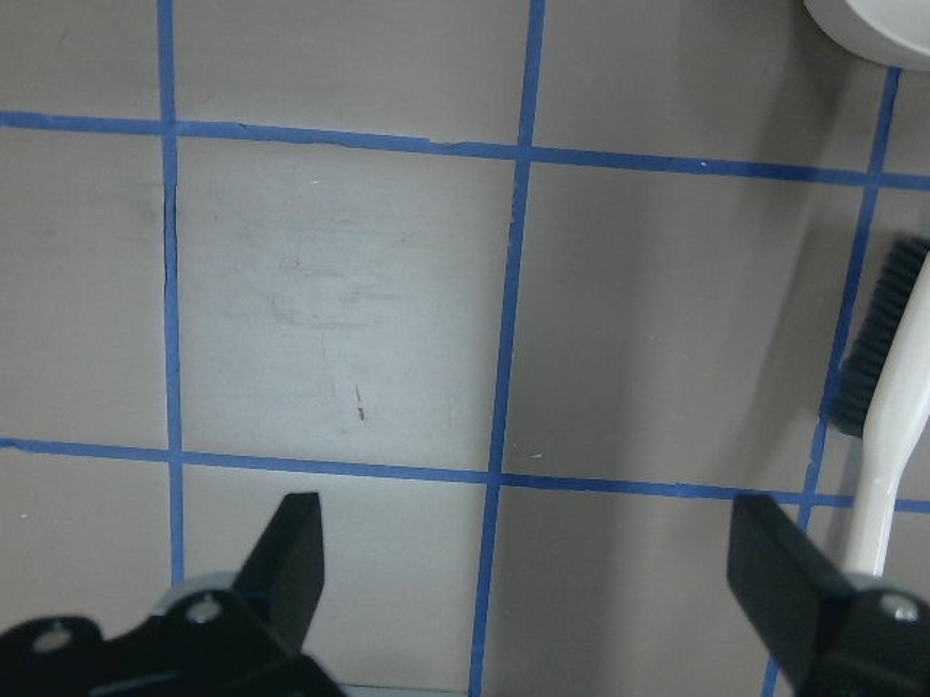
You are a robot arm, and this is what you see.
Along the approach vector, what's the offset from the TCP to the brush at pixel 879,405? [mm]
279

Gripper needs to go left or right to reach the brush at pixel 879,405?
right

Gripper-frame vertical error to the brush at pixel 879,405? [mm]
57 down

